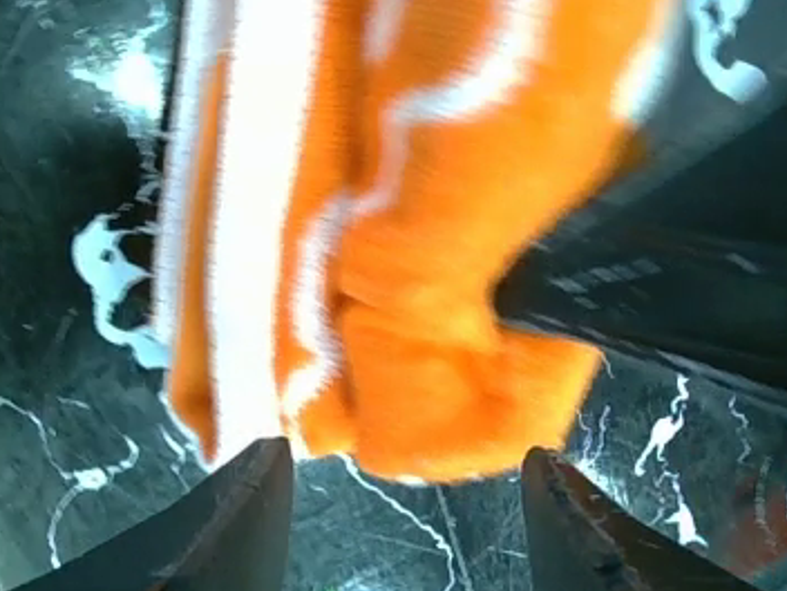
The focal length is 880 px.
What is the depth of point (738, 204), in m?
0.16
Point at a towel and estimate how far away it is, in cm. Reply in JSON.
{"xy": [414, 151], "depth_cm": 16.6}
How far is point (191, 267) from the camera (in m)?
0.18
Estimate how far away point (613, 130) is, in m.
0.17
